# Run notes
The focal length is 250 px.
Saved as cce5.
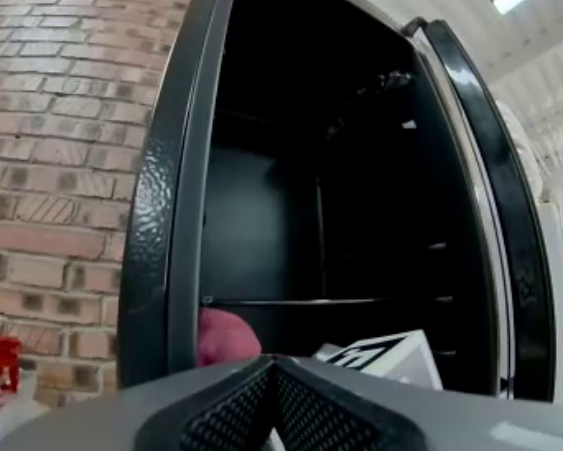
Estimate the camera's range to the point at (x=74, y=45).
Depth: 45.3 cm.

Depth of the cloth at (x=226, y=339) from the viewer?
The depth is 22.2 cm.

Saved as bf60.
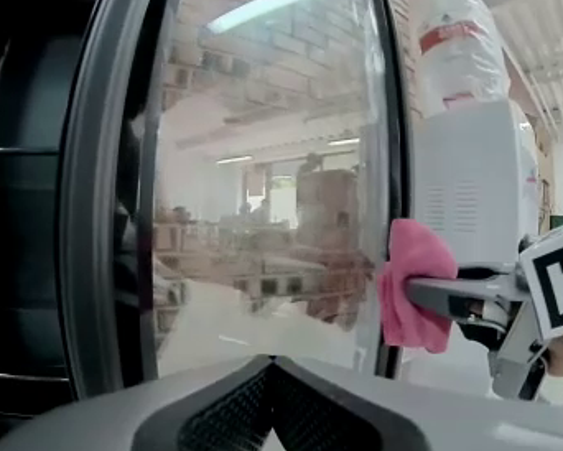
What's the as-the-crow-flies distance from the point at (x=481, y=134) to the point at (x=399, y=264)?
approx 46.7 cm

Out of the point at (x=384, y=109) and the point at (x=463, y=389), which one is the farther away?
I'd go with the point at (x=463, y=389).

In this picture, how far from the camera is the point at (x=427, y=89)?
Looks like 60.3 cm.

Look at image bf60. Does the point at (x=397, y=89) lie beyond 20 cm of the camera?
Yes

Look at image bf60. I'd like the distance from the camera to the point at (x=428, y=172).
Its depth is about 58.6 cm.

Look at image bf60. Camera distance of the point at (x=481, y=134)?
I'd say 46.8 cm.

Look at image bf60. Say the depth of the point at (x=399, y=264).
25.5 cm.

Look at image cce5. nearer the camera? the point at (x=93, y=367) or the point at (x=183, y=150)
It looks like the point at (x=183, y=150) is nearer.

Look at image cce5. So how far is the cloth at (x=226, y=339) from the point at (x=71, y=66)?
I'd say 72.6 cm.

